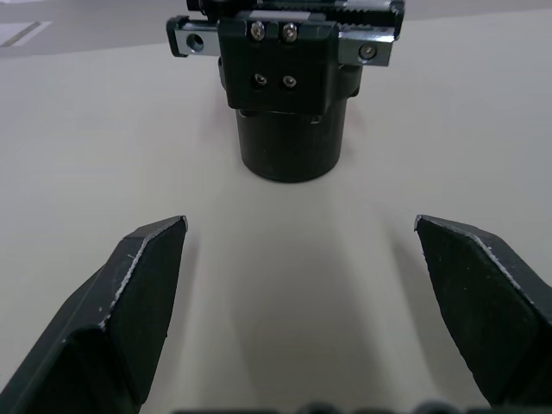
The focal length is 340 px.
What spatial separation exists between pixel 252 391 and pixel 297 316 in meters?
0.025

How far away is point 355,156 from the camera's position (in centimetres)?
16.2

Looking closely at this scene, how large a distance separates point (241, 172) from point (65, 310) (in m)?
0.107

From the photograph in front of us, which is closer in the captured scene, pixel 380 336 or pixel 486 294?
pixel 486 294

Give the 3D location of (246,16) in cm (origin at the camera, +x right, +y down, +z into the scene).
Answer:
(-0.9, -5.5, 10.0)

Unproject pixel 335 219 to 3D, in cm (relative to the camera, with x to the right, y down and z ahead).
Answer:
(2.3, 0.6, 13.4)

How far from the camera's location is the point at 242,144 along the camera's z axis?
0.512ft

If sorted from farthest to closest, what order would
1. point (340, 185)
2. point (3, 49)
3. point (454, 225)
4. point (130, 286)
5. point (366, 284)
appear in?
point (3, 49)
point (340, 185)
point (366, 284)
point (454, 225)
point (130, 286)

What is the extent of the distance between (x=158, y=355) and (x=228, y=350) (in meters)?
0.029

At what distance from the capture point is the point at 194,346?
0.334 feet

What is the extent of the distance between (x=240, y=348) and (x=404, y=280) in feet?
0.190

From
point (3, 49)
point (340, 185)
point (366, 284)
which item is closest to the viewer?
point (366, 284)

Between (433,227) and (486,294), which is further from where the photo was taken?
(433,227)

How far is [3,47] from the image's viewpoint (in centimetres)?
32.0

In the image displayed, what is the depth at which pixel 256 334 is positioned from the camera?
0.339 ft

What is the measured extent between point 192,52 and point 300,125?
47 millimetres

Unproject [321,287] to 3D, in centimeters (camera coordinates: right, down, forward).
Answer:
(1.5, 2.8, 11.3)

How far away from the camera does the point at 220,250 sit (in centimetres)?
12.6

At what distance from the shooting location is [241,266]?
0.396ft

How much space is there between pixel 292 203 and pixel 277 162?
19 millimetres

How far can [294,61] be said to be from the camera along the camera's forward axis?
99 mm

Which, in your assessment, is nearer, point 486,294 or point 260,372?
point 486,294

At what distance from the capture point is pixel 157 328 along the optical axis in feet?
0.247
